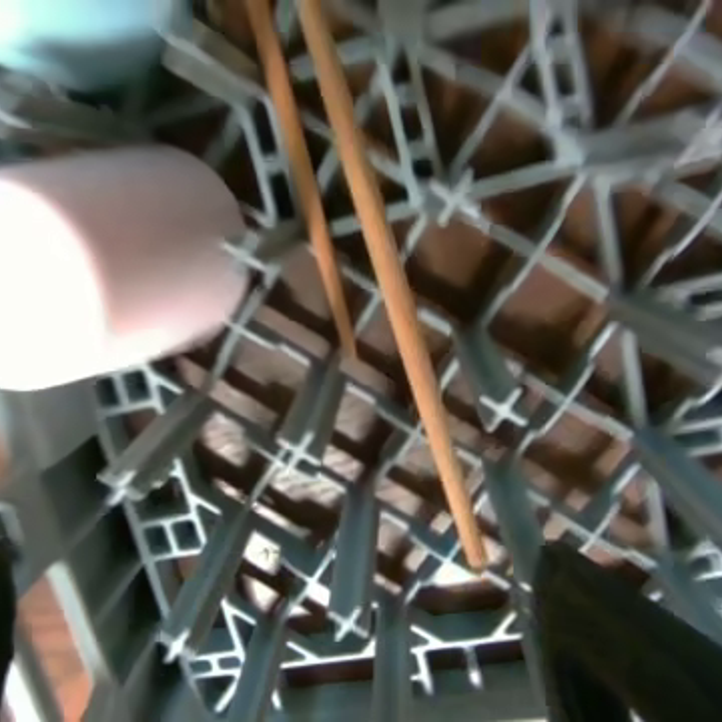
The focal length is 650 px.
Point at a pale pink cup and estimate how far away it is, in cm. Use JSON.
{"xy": [73, 273], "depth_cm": 16.0}
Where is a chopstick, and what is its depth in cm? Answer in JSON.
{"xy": [339, 103], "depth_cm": 18.6}
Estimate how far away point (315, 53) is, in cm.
19.3
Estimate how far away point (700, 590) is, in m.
0.235
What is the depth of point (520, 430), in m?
0.250
